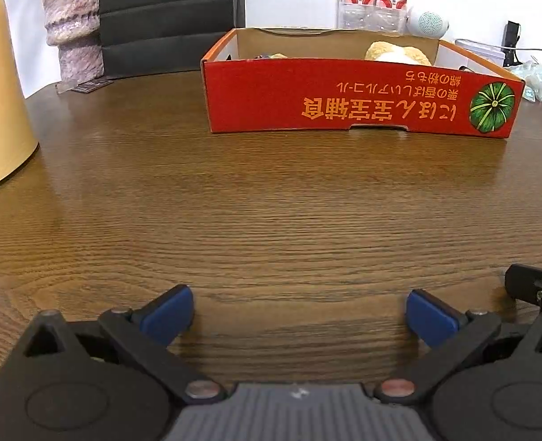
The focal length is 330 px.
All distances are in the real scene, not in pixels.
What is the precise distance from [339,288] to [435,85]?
8.54 inches

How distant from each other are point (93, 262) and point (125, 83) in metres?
0.42

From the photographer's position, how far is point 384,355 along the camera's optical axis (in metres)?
0.13

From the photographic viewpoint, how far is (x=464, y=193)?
0.22 m

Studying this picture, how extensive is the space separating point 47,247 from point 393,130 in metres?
0.31

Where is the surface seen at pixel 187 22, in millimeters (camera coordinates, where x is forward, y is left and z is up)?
(458, 141, 313)

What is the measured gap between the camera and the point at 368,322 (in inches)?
5.75

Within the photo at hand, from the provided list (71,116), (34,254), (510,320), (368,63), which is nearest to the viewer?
(510,320)

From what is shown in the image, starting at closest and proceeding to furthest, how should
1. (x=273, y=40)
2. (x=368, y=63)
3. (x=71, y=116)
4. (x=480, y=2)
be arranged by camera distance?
(x=368, y=63)
(x=71, y=116)
(x=273, y=40)
(x=480, y=2)

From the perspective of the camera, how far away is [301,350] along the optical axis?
0.14 metres

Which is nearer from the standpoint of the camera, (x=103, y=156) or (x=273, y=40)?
(x=103, y=156)

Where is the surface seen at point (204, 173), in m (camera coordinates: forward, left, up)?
(0.250, 0.051, 0.035)

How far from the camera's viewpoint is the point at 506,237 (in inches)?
7.15

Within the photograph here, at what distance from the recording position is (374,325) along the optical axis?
14.4 centimetres

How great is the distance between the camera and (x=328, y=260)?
0.583 feet

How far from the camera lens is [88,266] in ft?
0.58

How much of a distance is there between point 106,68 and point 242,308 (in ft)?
1.80

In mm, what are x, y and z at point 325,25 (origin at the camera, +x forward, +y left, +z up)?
(557, -98, 372)

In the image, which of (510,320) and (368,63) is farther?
(368,63)

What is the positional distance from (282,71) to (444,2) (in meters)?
0.51

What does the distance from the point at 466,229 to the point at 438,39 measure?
0.39 metres

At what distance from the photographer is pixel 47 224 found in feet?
0.69

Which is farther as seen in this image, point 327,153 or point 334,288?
point 327,153
